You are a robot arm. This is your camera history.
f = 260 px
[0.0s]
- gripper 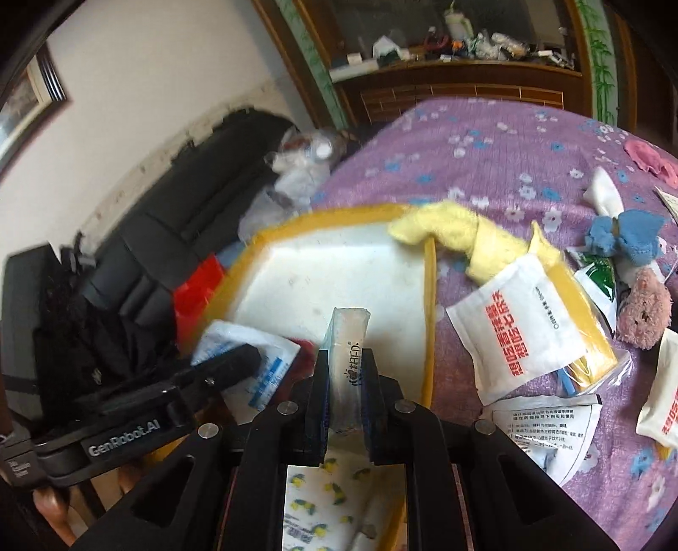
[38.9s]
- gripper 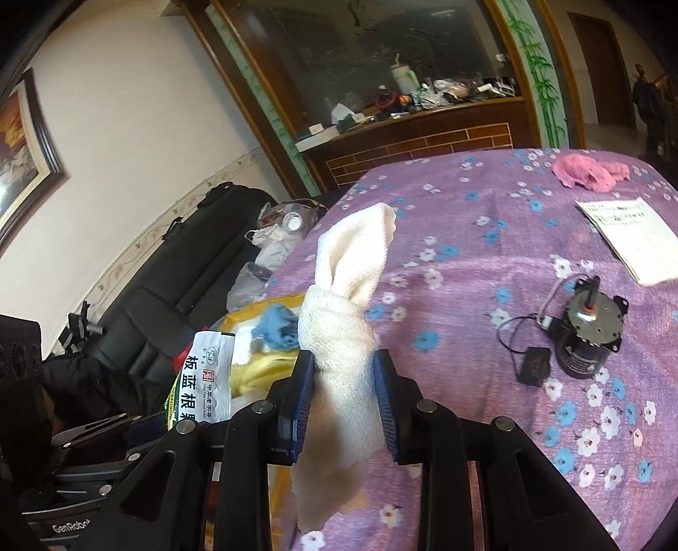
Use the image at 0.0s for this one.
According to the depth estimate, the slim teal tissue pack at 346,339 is 10.8 cm from the camera.
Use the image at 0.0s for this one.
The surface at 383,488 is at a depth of 10.9 cm.
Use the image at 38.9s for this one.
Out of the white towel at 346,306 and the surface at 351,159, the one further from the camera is the surface at 351,159.
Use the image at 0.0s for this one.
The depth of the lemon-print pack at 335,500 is 11.1 cm.
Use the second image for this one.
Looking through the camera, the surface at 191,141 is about 105.6 cm away.
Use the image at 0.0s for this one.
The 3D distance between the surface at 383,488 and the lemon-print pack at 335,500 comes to 2.7 cm.
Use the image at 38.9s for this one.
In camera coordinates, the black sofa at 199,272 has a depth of 96.7 cm.
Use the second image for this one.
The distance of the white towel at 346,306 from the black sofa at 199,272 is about 102.9 cm.
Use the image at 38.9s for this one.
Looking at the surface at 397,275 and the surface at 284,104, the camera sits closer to the surface at 397,275.
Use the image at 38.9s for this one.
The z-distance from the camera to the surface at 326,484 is 9.6 cm.
